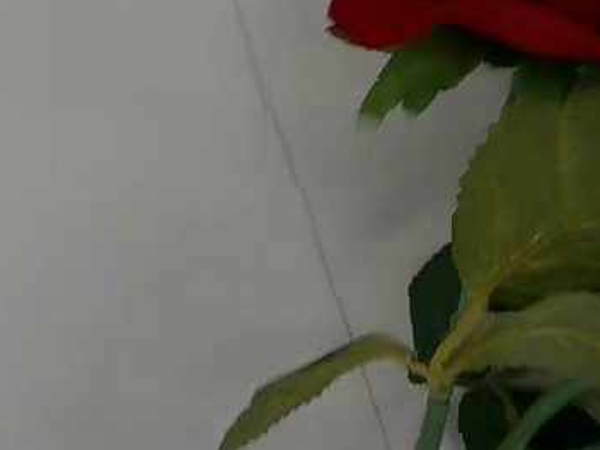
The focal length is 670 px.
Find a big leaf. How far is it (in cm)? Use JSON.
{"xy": [556, 190], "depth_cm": 10.8}
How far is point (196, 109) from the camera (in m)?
0.20
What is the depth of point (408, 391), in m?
0.20
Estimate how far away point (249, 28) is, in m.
0.18
